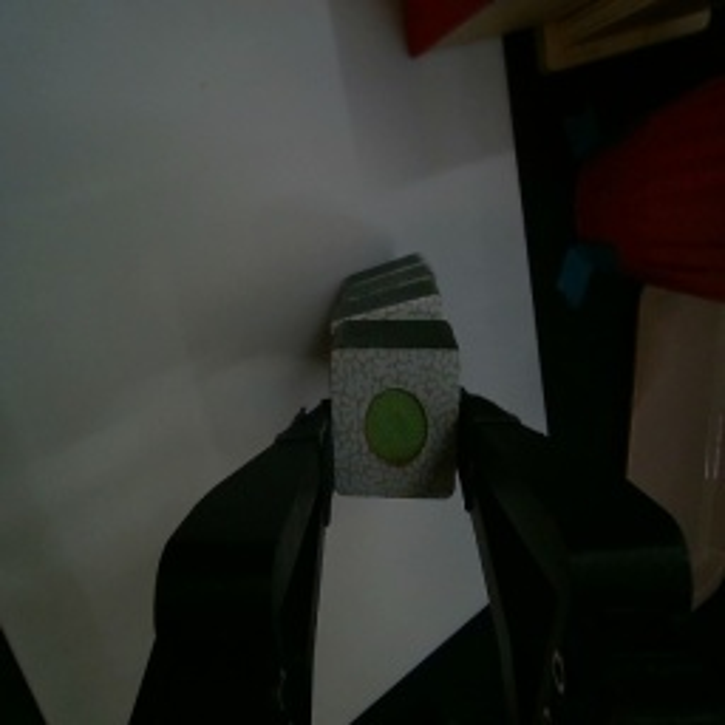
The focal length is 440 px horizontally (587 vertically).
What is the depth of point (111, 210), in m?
0.171
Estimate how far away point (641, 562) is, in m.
0.070
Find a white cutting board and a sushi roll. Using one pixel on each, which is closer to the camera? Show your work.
White cutting board: at (171, 256), depth ≈ 18.2 cm
Sushi roll: at (395, 369), depth ≈ 12.2 cm
Comparison: 12.2 < 18.2
Closer to the camera: sushi roll
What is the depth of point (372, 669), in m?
0.255
